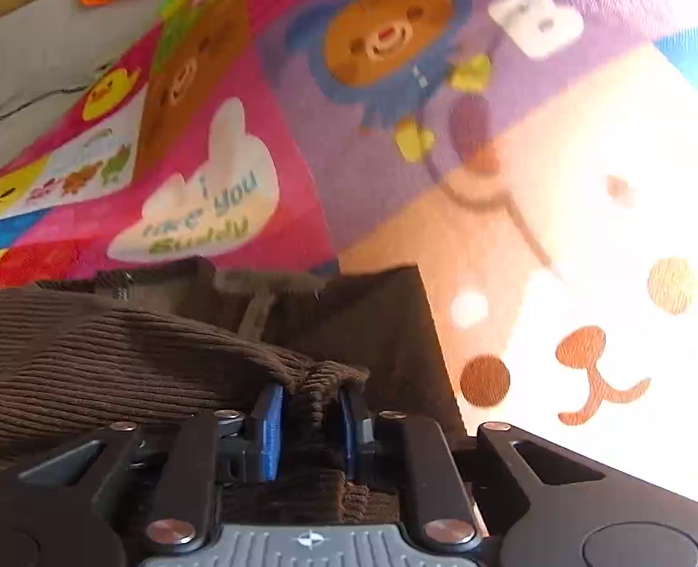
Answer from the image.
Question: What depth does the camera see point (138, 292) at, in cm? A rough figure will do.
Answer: 25 centimetres

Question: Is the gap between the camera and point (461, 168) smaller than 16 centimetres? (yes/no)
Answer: no

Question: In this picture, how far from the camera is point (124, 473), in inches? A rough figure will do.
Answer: 3 inches

